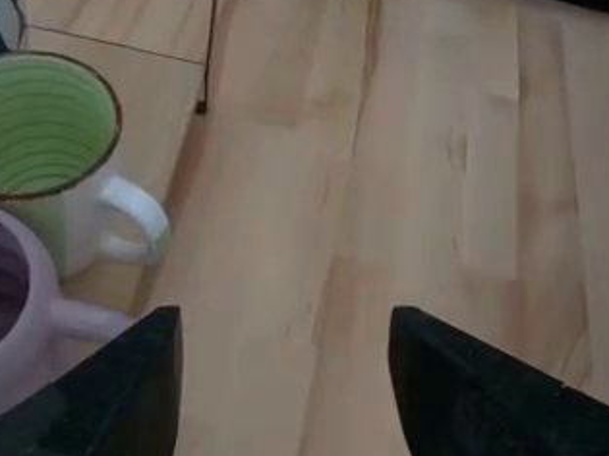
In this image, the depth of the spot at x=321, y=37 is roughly 0.576 meters.
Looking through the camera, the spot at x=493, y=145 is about 0.545 meters away.
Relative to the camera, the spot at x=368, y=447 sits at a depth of 0.379 meters.
